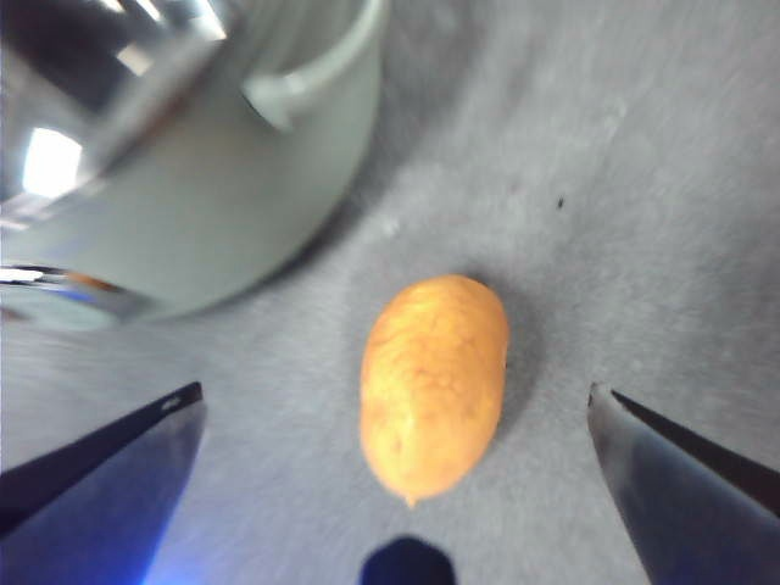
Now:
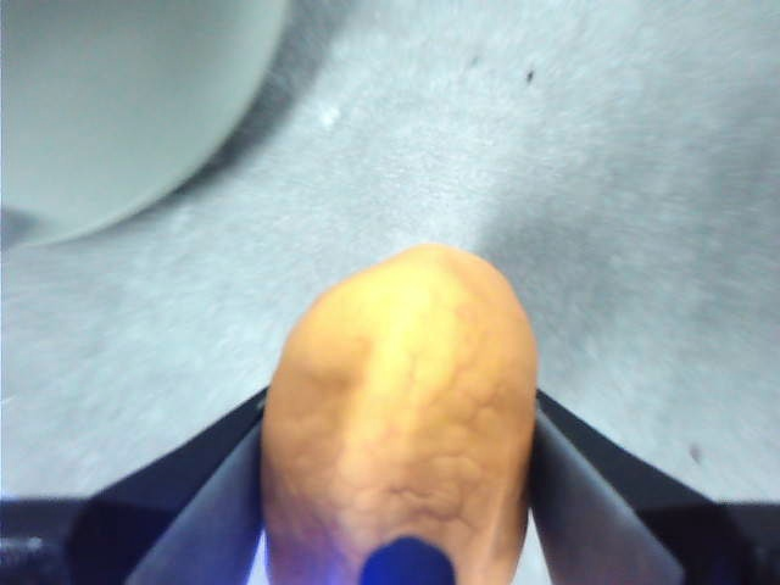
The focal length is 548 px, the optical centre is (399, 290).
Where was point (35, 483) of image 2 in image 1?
hidden
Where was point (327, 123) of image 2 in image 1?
[388, 233]
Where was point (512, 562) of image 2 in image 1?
moved
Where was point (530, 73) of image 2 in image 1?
[561, 201]
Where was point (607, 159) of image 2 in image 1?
[626, 274]
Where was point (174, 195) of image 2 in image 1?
[259, 284]
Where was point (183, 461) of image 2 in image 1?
on the gripper
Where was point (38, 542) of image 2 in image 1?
on the gripper
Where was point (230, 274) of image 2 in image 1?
[297, 353]
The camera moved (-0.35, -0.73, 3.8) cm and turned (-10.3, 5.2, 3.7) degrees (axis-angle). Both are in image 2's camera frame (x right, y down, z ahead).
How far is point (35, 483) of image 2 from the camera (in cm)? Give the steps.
In image 1: hidden, so can't triangulate
Depth ~ 25.8 cm
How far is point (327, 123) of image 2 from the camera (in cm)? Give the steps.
In image 1: (388, 233)
Lens distortion: small
With the camera's turn undone = (388, 233) rotated by (10.3, -5.2, -3.7) degrees = (330, 132)
Disparity in y = 132 - 123 = 9 px, too small to triangulate
Depth ~ 24.5 cm
